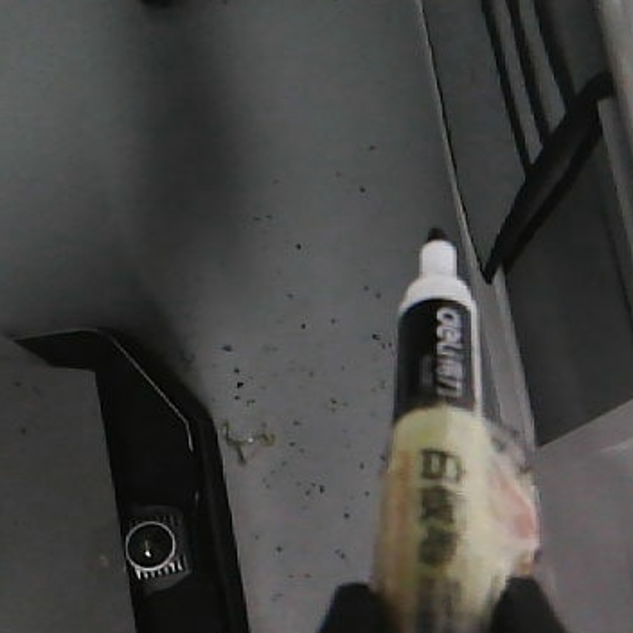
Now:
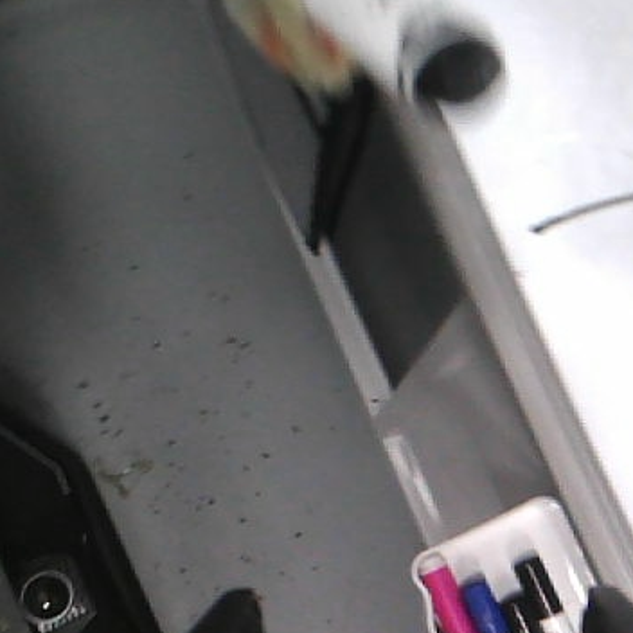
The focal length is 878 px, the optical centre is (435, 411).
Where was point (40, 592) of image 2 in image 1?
[145, 539]
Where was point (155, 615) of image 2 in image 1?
[243, 585]
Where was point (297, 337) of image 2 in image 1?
hidden
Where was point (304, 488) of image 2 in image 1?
hidden
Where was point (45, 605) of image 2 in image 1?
[147, 553]
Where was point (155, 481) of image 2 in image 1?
[273, 456]
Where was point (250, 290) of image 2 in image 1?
[405, 290]
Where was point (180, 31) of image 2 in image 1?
[396, 22]
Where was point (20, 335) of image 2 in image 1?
[180, 287]
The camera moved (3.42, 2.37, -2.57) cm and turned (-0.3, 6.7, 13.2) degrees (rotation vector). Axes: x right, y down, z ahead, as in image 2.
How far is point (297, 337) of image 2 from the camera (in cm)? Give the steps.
Same point in image 1: hidden, so can't triangulate
Estimated depth: about 113.7 cm
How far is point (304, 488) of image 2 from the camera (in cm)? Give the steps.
Same point in image 1: hidden, so can't triangulate
Estimated depth: about 109.4 cm
